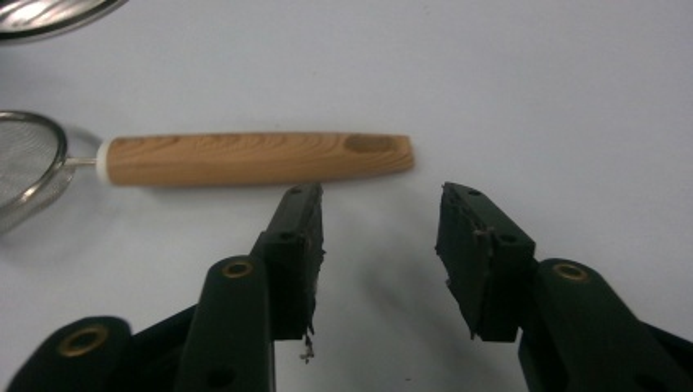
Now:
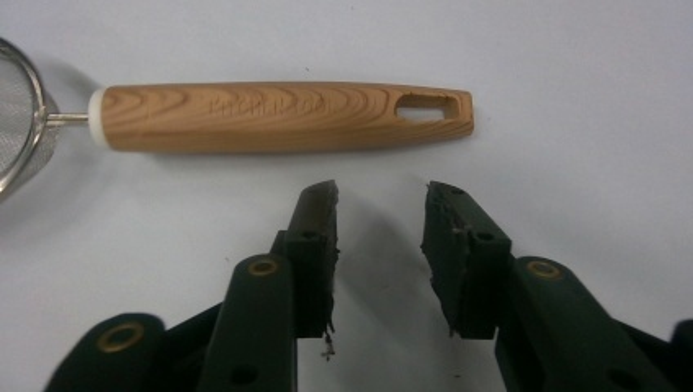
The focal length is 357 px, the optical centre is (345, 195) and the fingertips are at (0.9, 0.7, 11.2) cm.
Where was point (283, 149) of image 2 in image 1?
[256, 179]
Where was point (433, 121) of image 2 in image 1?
[378, 152]
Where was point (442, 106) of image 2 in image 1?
[384, 143]
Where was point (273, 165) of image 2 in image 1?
[251, 194]
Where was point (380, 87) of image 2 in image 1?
[334, 133]
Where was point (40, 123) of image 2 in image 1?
[58, 163]
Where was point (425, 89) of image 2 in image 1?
[371, 133]
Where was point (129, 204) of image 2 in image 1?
[130, 233]
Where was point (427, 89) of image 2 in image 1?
[372, 133]
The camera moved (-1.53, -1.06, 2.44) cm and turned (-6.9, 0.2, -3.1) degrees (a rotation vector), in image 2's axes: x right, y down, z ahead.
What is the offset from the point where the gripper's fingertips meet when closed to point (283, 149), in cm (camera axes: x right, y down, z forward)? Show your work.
Match in image 1: (256, 179)
Lens distortion: small
Without the rotation = (256, 179) rotated by (6.9, -0.2, 3.1) degrees = (256, 131)
Parallax in x = 256 − 283 = -27 px
Pixels from centre = 256 − 345 = -89 px
Depth = (focal length × move right − pixels from centre × move ahead) / parallax = (357 × (-1.53) − (-89) × 2.44) / (-27) = (-546.21 − (-217.16)) / (-27) = -329.05 / (-27) = 12.2 cm
Right of the camera = (x − centre x) × depth / focal length = (283 − 345) × 12.2 / 357 = -2.1 cm
Down from the camera = (y − centre y) × depth / focal length = (149 − 195) × 12.2 / 357 = -1.6 cm
Offset = (right, down, depth) − fingertips = (-2.1, -1.6, 12.2) − (0.9, 0.7, 11.2) = (-3.0, -2.3, 1.0) cm
Would closing now pinch that exact spot? no
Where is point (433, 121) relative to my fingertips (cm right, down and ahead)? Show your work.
Match in image 1: (378, 152)
Lens distortion: small
Without the rotation = (378, 152) rotated by (6.9, -0.2, 3.1) degrees = (381, 109)
Parallax in x = 381 − 433 = -52 px
Pixels from centre = 381 − 345 = 36 px
Depth = (focal length × move right − pixels from centre × move ahead) / parallax = (357 × (-1.53) − 36 × 2.44) / (-52) = (-546.21 − 87.84) / (-52) = -634.05 / (-52) = 12.2 cm
Right of the camera = (x − centre x) × depth / focal length = (433 − 345) × 12.2 / 357 = 3.0 cm
Down from the camera = (y − centre y) × depth / focal length = (121 − 195) × 12.2 / 357 = -2.5 cm
Offset = (right, down, depth) − fingertips = (3.0, -2.5, 12.2) − (0.9, 0.7, 11.2) = (2.1, -3.2, 1.0) cm
Would closing now pinch that exact spot? no
